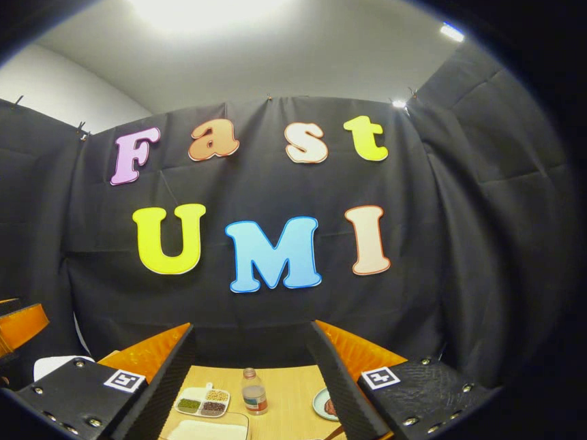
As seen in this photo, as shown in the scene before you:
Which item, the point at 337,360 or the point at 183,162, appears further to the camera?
the point at 183,162

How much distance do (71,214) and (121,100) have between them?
5.667 ft

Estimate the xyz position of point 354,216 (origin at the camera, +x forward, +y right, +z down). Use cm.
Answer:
(87.0, 25.0, -1.9)

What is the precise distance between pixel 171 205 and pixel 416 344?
1280mm

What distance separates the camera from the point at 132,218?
0.75 meters

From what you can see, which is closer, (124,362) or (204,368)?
(124,362)

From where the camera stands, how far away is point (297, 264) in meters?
0.81

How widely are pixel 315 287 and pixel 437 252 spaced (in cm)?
58.2

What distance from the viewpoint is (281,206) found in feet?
2.81

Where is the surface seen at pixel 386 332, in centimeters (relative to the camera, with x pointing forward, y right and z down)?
(75.0, 41.8, 50.9)

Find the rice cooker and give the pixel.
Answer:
(53,364)

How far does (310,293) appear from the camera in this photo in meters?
0.79

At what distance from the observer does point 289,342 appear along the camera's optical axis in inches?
29.03

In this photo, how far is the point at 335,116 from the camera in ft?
3.37

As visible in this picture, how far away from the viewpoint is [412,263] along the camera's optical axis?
0.82 m

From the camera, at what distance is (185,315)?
0.71 meters

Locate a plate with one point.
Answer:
(320, 404)

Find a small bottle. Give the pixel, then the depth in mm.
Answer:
(254, 393), 367 mm

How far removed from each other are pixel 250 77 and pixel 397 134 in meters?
1.62

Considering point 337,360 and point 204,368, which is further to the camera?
point 204,368
